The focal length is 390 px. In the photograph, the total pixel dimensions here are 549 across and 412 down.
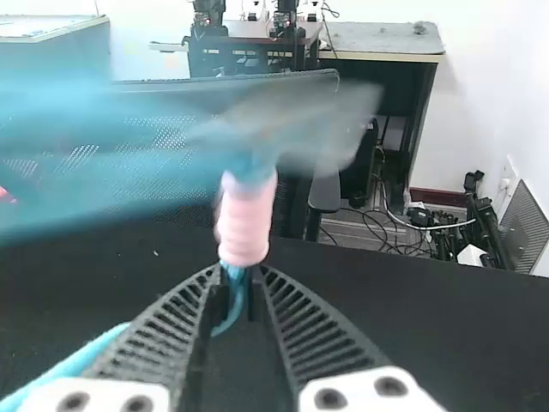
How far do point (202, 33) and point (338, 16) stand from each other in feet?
2.169

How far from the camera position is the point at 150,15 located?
175.4cm

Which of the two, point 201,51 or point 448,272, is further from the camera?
point 201,51

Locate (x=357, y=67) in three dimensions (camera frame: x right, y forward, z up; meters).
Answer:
(0.310, 1.375, 0.472)

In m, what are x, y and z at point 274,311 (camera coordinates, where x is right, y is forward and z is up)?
(0.001, 0.103, -0.029)

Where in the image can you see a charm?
[244, 219]

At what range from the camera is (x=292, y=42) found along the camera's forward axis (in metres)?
1.036

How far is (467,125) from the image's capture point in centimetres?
139.3

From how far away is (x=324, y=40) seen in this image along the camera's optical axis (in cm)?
133.3

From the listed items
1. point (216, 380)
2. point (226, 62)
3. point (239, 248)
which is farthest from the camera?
point (226, 62)

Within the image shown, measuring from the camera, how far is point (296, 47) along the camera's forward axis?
3.446ft

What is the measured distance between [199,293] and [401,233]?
1.352 meters

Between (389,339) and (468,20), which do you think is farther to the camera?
(468,20)

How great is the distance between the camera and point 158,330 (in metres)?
0.095

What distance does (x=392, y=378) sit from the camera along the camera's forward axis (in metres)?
0.078

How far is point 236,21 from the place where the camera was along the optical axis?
1.256 m

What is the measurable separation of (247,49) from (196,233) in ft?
2.460

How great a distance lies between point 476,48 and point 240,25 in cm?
76.7
